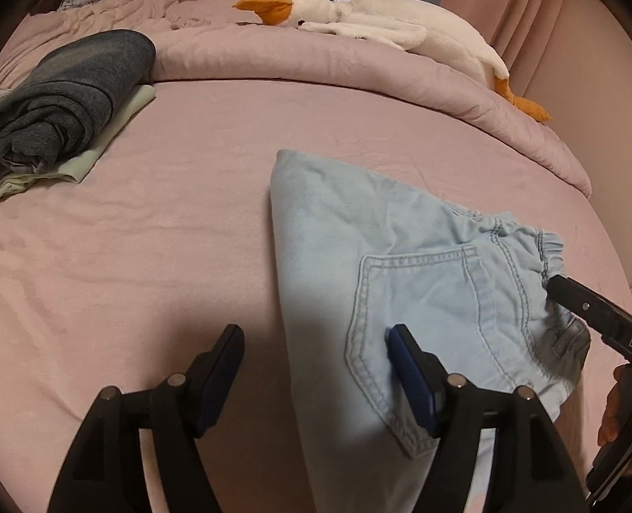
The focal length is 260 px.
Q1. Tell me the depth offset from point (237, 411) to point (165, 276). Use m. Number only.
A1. 0.027

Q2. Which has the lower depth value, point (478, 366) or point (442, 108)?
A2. point (478, 366)

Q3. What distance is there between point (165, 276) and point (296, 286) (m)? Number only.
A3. 0.075

